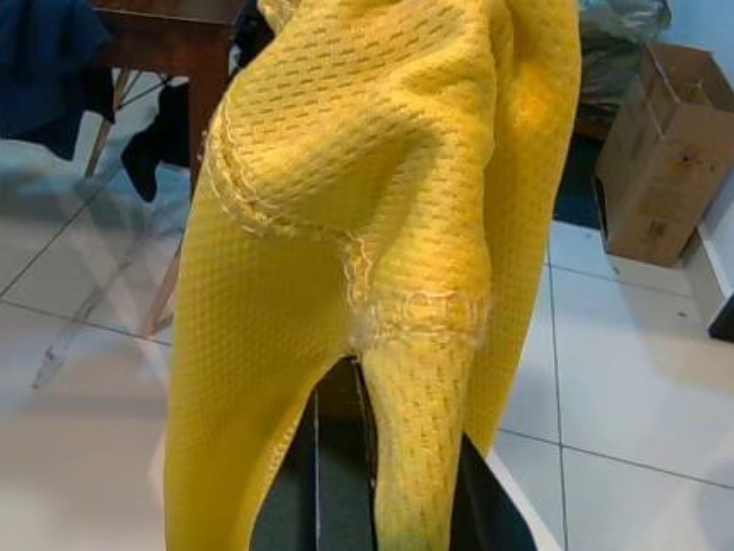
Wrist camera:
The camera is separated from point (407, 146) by 3.1in.
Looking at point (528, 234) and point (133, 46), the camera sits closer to point (528, 234).
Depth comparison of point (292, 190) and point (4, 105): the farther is point (4, 105).
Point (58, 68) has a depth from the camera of 31.2in.
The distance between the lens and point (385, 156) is 3.2in.
